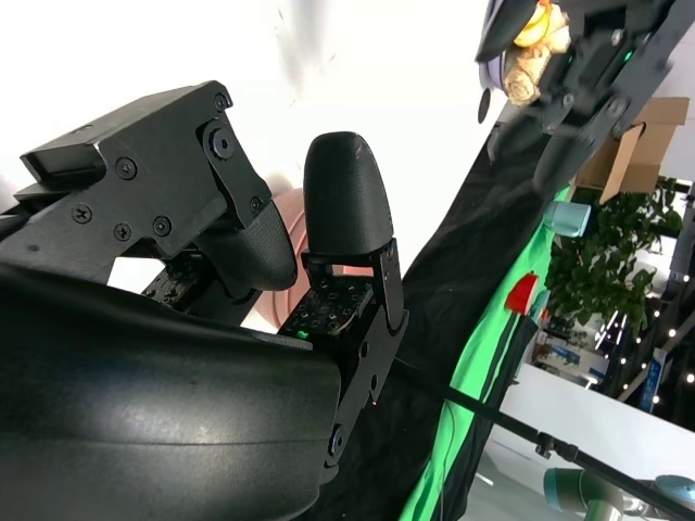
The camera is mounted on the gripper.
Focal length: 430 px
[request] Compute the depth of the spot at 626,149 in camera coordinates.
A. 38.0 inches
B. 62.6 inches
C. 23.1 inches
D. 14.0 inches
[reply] B
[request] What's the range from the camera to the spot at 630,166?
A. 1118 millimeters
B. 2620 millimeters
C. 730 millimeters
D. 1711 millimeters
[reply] D
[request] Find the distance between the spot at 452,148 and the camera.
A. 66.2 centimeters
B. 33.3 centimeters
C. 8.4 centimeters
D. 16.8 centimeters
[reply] A
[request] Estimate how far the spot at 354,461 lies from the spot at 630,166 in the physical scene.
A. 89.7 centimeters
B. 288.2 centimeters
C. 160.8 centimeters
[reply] C
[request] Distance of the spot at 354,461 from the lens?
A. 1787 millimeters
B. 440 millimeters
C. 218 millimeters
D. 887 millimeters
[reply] D
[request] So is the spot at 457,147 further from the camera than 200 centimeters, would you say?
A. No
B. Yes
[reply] A
